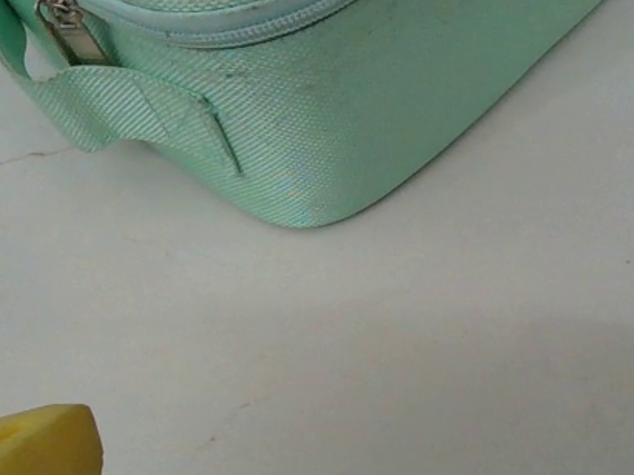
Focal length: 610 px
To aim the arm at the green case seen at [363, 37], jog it 1.0 centimeters to the left and 4.3 centimeters up.
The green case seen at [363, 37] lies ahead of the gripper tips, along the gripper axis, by 10.1 centimeters.
